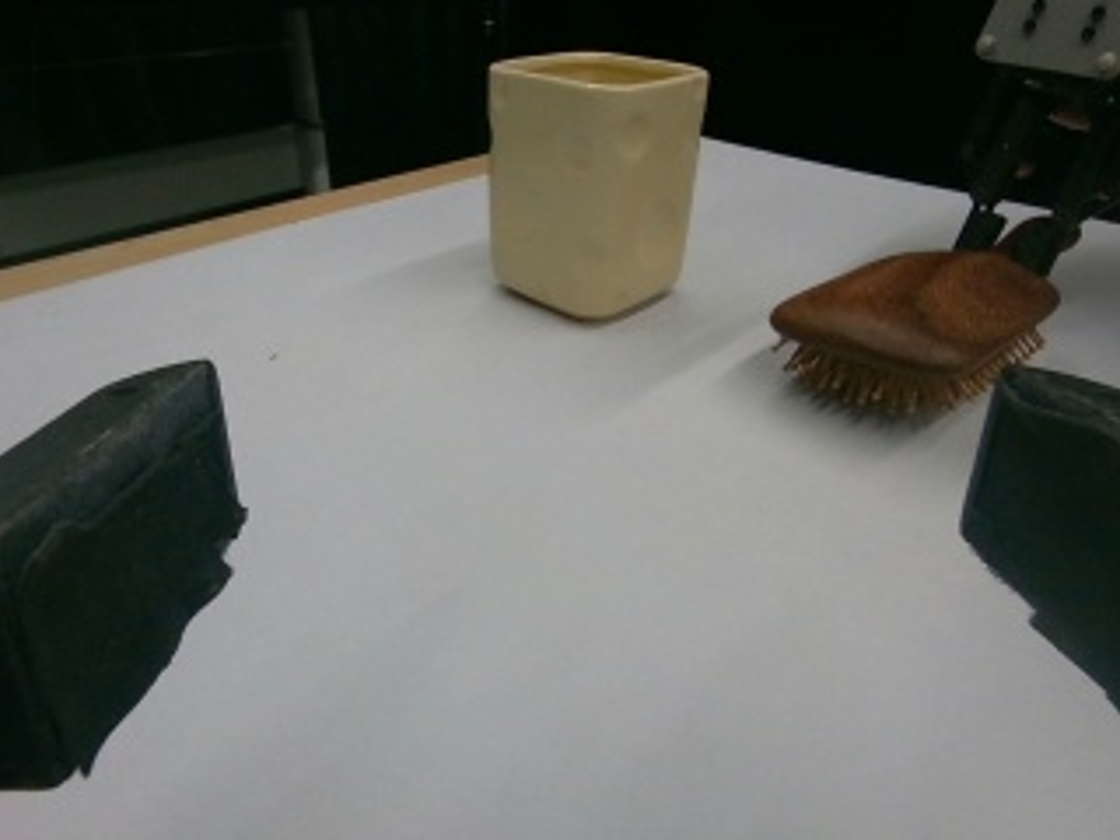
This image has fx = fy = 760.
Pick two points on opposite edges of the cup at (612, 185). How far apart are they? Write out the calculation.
True size ≈ 9.5 cm
Endpoints: (491, 185), (691, 185)
Size in the image = 691 - 491 = 200 px
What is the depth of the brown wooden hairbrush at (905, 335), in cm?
32.4
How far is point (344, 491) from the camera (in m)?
0.261
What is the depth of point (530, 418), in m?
0.303
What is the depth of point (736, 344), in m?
0.363
